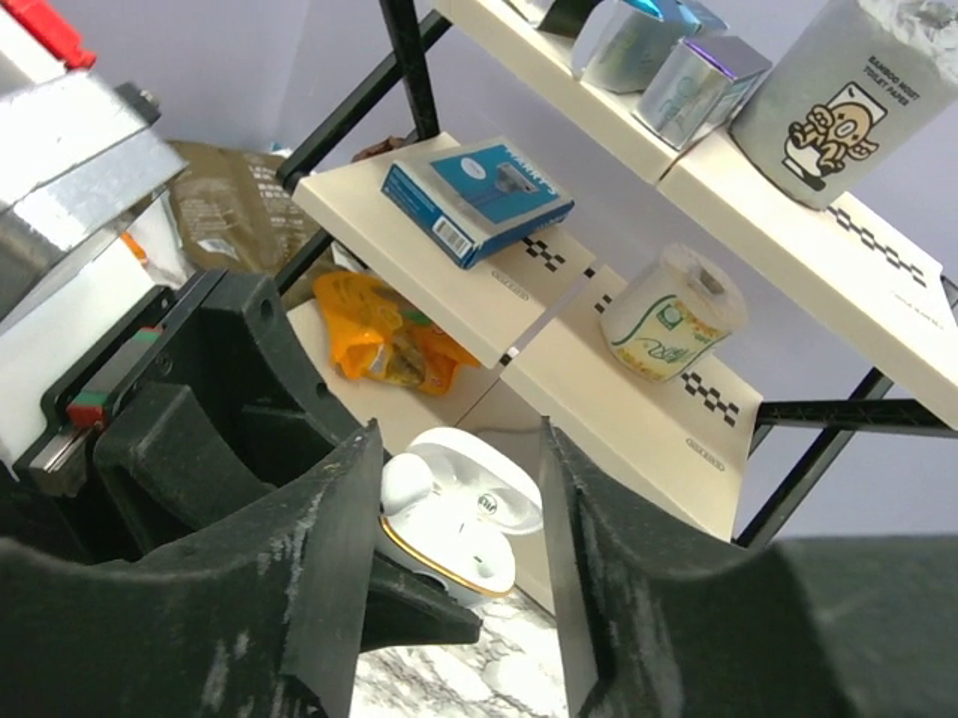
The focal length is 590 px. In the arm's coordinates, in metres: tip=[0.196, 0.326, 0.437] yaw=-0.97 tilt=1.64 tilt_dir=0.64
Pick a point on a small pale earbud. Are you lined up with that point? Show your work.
Small pale earbud: at (407, 477)
Where the gripper would land, going straight down: (407, 506)
Offset right in the picture ≈ -0.002 m
Offset up in the picture ≈ 0.008 m
Picture right, in the arm's axes = (cos(yaw), sin(yaw)) = (cos(-0.97), sin(-0.97)) = (0.565, -0.825)
Picture up, in the arm's axes = (-sin(yaw), cos(yaw)) = (0.825, 0.565)
Move = offset right * picture right + offset up * picture up = -0.002 * (0.565, -0.825) + 0.008 * (0.825, 0.565) = (0.005, 0.006) m
New position = tip + move = (0.196, 0.326) + (0.005, 0.006) = (0.201, 0.332) m
Length of the move = sqrt(0.005^2 + 0.006^2) = 0.008 m
Lined up (within 0.02 m)? 0.008 < 0.02, so yes
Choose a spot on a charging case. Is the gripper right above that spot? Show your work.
Charging case: at (446, 537)
Where the gripper would land, going straight down: (407, 506)
Offset right in the picture ≈ 0.015 m
Offset up in the picture ≈ -0.003 m
Picture right, in the arm's axes = (cos(yaw), sin(yaw)) = (cos(-0.97), sin(-0.97)) = (0.565, -0.825)
Picture up, in the arm's axes = (-sin(yaw), cos(yaw)) = (0.825, 0.565)
Move = offset right * picture right + offset up * picture up = 0.015 * (0.565, -0.825) + (-0.003) * (0.825, 0.565) = (0.006, -0.014) m
New position = tip + move = (0.196, 0.326) + (0.006, -0.014) = (0.202, 0.312) m
Length of the move = sqrt(0.006^2 + (-0.014)^2) = 0.015 m
Lined up (within 0.02 m)? 0.015 < 0.02, so yes
